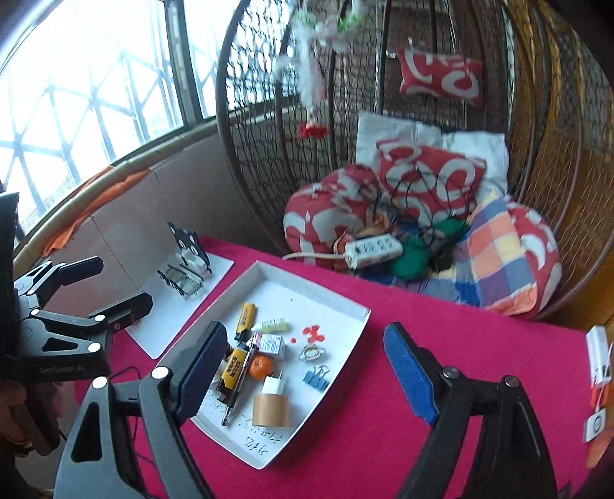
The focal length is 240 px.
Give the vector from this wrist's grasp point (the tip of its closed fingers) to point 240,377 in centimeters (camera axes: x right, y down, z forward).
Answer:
(-9.8, 14.3, 18.7)

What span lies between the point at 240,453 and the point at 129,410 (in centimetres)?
28.7

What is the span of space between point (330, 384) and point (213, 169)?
629 millimetres

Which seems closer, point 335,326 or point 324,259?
point 335,326

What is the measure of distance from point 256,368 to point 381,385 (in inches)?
7.58

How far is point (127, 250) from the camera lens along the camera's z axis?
1.473 feet

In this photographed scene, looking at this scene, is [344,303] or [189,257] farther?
[189,257]

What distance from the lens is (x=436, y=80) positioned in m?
0.51

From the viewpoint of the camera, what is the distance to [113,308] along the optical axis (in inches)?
4.33

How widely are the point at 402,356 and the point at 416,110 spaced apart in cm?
93.6

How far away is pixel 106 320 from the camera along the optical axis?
100mm

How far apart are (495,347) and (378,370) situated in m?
0.23

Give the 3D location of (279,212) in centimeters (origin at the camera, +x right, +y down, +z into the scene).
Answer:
(-6.5, -11.8, 58.9)

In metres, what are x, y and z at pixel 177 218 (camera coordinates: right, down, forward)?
(-0.342, -0.108, 0.561)

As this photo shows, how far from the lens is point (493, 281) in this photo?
38.4 centimetres

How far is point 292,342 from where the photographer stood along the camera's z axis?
15.09 inches

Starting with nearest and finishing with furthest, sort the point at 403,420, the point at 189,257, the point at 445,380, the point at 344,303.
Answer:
the point at 445,380
the point at 403,420
the point at 344,303
the point at 189,257

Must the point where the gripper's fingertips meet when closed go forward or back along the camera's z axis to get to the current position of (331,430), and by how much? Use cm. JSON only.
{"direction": "forward", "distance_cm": 14.1}

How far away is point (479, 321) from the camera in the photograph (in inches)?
13.69

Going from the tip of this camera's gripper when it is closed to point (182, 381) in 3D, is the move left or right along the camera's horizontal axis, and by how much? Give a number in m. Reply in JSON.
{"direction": "left", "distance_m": 0.046}

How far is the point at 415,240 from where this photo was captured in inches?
20.83

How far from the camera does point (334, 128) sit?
2.341 feet

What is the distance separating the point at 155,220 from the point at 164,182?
100 mm

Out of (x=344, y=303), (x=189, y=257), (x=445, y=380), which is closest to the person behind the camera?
(x=445, y=380)

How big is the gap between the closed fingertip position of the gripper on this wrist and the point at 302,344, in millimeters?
272

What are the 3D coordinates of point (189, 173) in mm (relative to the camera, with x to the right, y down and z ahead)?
(-314, -233, 560)
